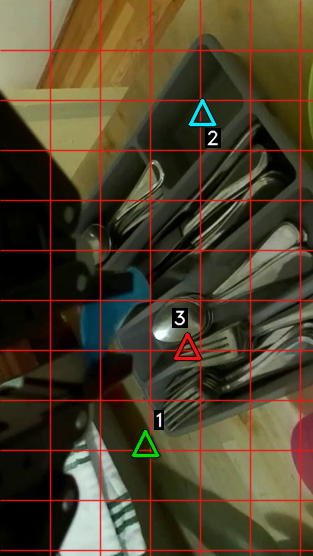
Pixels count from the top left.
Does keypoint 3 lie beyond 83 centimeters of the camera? no
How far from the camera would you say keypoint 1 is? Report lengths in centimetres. 63.4 centimeters
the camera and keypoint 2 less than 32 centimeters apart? no
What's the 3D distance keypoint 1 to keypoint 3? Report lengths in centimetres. 23.5 centimeters
